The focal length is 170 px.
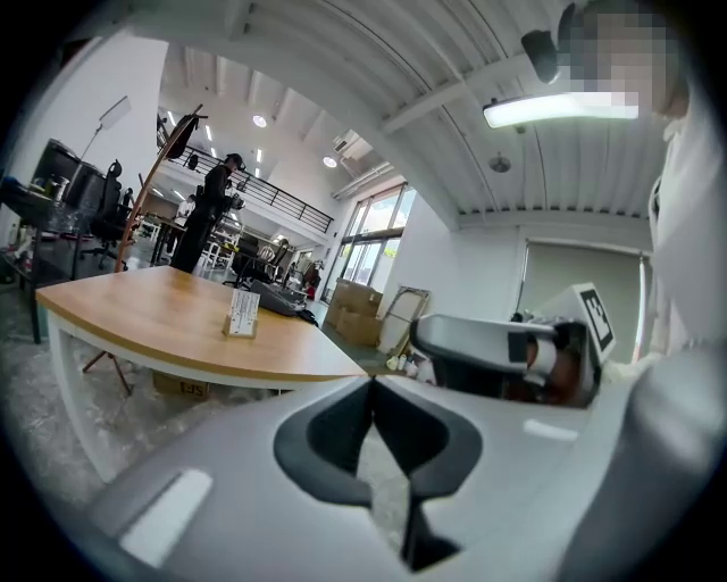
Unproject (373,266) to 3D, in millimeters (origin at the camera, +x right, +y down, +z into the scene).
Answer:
(143, -669, 4588)

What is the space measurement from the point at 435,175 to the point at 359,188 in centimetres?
449.8

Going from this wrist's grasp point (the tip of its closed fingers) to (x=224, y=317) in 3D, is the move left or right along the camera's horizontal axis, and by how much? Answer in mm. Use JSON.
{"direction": "left", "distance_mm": 548}

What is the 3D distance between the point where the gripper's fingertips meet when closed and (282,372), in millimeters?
396

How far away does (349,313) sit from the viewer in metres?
2.840

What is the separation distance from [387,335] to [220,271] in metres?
5.285

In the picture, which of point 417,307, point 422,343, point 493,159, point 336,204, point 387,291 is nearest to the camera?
point 422,343

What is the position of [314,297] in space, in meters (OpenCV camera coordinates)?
(-1.896, 0.211, 5.883)

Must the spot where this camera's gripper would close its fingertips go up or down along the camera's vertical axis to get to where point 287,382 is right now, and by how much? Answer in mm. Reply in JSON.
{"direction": "down", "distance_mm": 193}

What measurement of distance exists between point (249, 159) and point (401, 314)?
24.038ft

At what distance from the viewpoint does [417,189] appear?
6.881 feet

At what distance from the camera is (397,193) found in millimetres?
4838

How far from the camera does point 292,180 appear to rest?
18.463ft

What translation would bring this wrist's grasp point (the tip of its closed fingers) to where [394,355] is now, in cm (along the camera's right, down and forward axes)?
(40.5, 93.3, 242.2)

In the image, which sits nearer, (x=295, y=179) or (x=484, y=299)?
(x=484, y=299)

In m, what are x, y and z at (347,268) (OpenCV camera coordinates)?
(-0.680, -0.734, 5.529)

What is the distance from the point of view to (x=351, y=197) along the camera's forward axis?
6.305m

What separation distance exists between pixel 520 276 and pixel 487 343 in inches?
101.57

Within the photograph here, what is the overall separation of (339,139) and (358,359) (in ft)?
19.478

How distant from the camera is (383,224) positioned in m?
4.822

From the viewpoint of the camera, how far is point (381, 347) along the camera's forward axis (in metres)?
2.834

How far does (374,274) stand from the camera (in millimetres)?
4469

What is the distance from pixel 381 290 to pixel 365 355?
79.24 inches

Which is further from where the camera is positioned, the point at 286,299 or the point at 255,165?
the point at 255,165

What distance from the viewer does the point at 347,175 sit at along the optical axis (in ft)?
20.915

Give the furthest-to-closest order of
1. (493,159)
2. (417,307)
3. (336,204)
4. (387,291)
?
(336,204), (387,291), (417,307), (493,159)

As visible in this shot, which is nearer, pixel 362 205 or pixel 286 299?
pixel 286 299
